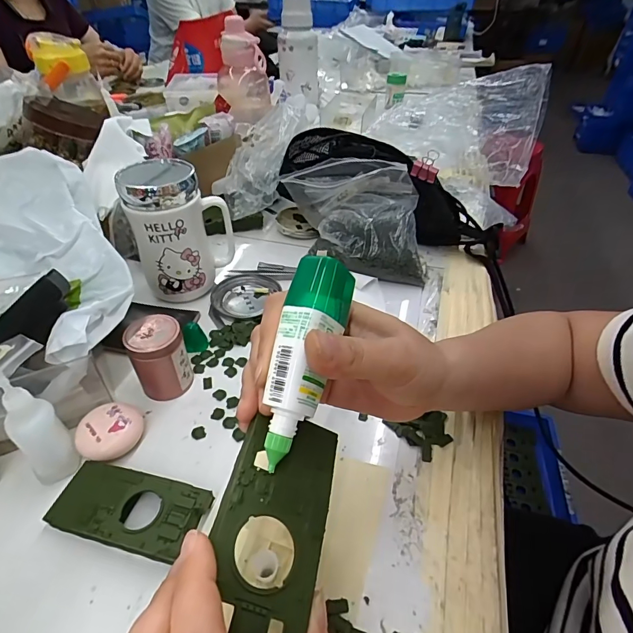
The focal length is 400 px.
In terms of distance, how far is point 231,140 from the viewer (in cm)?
65.7

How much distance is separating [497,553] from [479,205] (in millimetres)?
484

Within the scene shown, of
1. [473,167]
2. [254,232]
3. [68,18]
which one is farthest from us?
[68,18]

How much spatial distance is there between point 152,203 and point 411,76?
1.12m

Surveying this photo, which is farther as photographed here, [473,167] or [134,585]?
[473,167]

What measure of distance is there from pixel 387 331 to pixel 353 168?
335 millimetres

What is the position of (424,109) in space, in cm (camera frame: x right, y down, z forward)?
(17.8, -34.1, 66.4)

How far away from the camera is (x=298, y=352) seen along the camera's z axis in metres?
0.18

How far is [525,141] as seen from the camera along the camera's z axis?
2.080 ft

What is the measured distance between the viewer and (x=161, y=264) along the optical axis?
42.0 cm

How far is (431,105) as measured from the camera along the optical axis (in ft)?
2.19

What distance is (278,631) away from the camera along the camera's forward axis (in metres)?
0.15

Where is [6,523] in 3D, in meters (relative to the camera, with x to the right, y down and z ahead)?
(-0.216, 0.144, 0.281)

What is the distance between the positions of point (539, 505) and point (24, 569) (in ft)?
3.65

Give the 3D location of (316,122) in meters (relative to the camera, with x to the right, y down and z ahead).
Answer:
(0.001, -0.444, 0.925)

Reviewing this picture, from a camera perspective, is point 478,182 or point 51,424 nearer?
point 51,424

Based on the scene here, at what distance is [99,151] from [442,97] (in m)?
0.53

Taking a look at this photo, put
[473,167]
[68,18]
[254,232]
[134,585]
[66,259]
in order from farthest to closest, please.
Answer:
[68,18] → [473,167] → [254,232] → [66,259] → [134,585]

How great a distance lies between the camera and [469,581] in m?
0.26

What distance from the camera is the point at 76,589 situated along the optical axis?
253mm

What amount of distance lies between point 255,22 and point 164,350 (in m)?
2.42

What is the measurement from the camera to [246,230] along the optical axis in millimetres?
578

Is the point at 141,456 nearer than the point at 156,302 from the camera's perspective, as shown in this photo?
Yes
